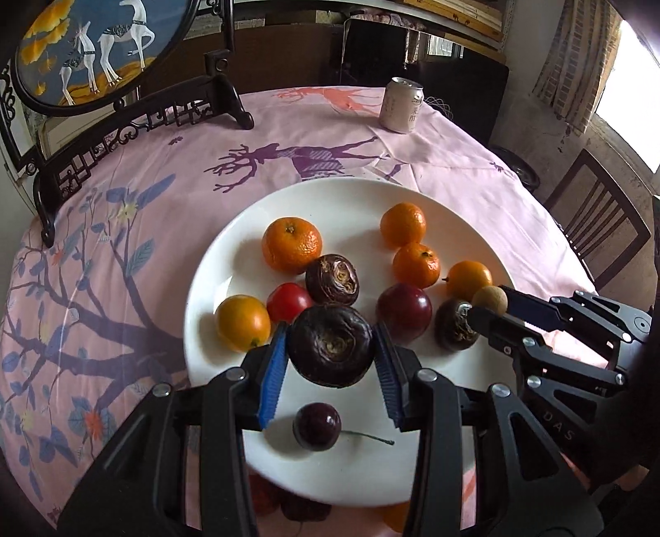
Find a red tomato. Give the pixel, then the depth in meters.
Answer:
(289, 302), 0.155 meters

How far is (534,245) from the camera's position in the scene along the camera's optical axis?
250 mm

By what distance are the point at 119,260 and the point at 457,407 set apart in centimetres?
28.5

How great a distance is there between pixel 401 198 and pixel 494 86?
4.524ft

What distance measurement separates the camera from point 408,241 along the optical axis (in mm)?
197

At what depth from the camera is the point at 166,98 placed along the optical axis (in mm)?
268

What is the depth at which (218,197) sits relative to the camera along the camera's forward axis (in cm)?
24.0

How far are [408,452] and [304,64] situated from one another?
1.142 m

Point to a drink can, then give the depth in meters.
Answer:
[402,105], 0.335 meters

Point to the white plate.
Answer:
(223,248)

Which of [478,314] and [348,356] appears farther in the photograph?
[478,314]

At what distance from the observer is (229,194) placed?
24.4cm

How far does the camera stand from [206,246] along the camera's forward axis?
0.206 meters

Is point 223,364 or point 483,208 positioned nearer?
point 223,364

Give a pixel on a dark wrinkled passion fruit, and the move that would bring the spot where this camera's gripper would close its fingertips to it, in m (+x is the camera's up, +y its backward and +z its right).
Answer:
(330, 345), offset (-0.001, 0.024, 0.000)

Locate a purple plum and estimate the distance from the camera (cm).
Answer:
(404, 308), 15.3 cm

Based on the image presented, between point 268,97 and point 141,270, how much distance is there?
0.422 m

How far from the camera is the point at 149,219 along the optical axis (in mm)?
220

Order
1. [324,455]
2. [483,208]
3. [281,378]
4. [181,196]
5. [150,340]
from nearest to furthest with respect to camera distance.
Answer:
[281,378], [324,455], [150,340], [181,196], [483,208]

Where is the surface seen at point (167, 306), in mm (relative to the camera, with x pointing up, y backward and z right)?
(-36, -173, -131)

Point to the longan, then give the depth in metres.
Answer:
(490,298), 0.140 metres

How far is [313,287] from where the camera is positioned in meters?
0.166

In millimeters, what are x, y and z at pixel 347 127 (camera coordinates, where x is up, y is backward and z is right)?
(211, -359, 27)
